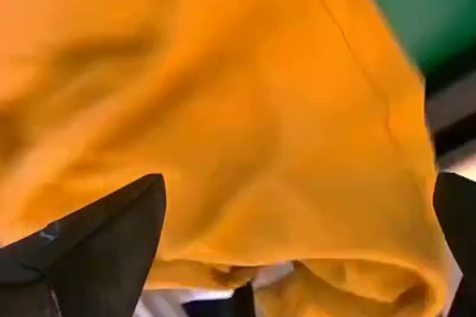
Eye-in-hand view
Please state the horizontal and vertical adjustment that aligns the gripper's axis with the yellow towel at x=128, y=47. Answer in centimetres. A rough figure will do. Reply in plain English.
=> Aligning the claw with the yellow towel at x=128, y=47 in the end effector's frame takes 6 centimetres left and 4 centimetres up.
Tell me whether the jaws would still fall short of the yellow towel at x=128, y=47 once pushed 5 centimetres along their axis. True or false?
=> False
